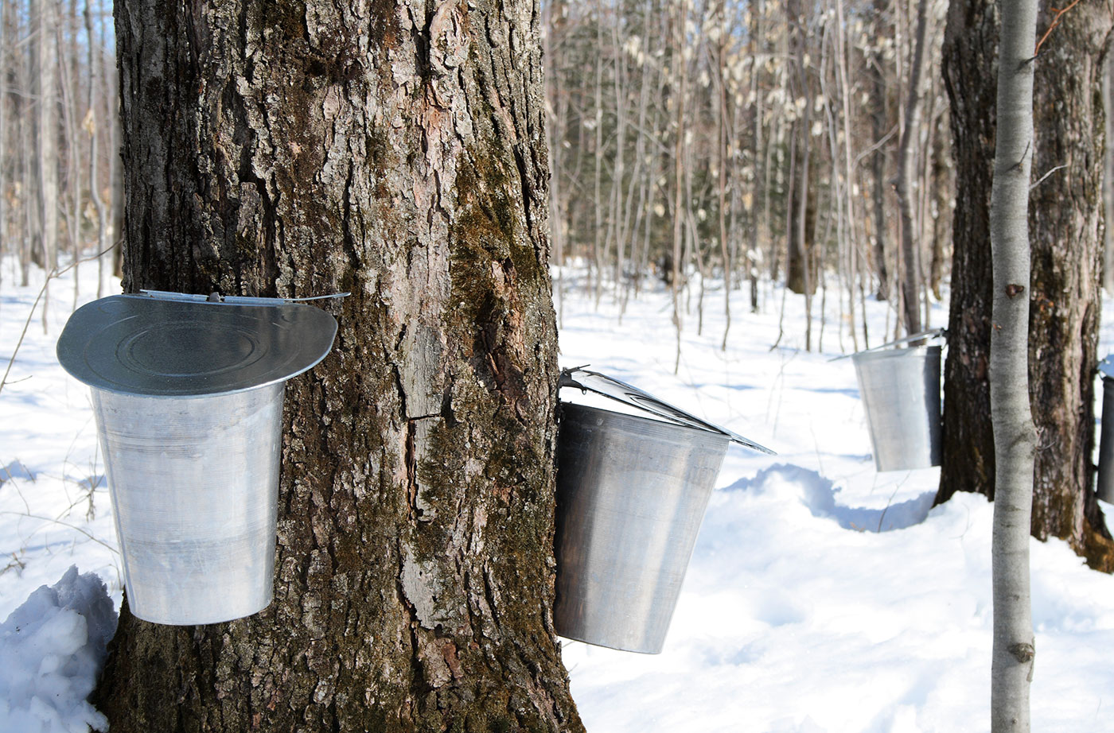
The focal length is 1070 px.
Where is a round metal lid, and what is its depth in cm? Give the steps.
Location: (191, 344)
Edges: (57, 350), (331, 342)
Size in pixels = sqrt((331 - 57)**2 + (350 - 342)**2) = 274 px
Physical size ~ 29.0 cm
Distance from the camera = focal length * physical size / size in pixels = 1070 * 29.0 / 274 = 113.2 cm
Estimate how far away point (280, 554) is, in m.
1.259
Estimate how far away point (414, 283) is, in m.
1.276
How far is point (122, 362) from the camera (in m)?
1.107
